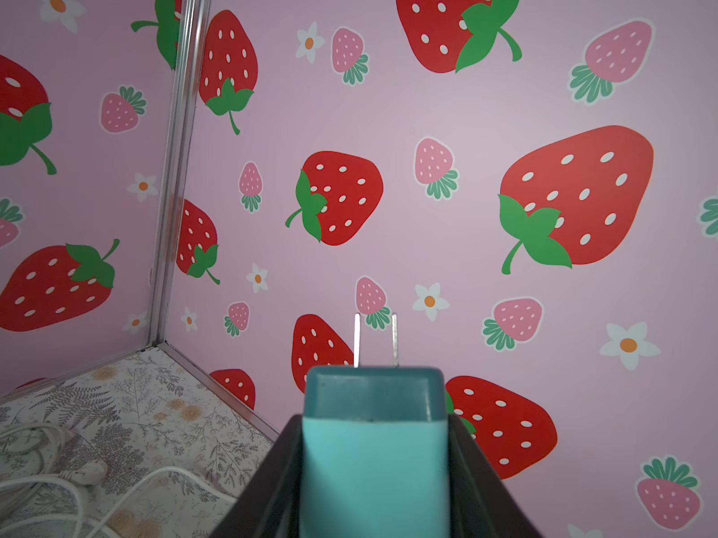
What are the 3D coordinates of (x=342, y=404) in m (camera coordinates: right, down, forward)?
(-0.004, 0.035, 0.085)

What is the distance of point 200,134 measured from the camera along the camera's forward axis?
710mm

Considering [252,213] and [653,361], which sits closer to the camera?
[653,361]

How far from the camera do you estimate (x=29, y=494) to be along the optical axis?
1.578 feet

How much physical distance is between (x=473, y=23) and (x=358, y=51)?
7.46 inches

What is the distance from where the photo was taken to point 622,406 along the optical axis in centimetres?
40.4

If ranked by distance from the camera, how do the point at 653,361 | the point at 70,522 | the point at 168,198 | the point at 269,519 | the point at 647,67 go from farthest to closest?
1. the point at 168,198
2. the point at 70,522
3. the point at 653,361
4. the point at 647,67
5. the point at 269,519

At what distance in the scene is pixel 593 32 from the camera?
0.366 m

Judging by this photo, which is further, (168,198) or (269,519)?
(168,198)

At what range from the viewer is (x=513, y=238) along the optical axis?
17.36 inches

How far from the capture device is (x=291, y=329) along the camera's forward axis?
2.196 feet

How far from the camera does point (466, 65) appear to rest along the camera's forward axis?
1.439ft

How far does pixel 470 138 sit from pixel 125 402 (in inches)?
32.24

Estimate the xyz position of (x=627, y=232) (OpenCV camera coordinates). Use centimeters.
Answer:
(35.3, -4.6, 37.6)

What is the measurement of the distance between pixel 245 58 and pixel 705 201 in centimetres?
78.1

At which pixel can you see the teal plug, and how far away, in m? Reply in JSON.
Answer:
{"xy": [374, 461], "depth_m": 0.081}

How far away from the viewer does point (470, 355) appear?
495 millimetres

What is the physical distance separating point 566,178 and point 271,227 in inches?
21.27
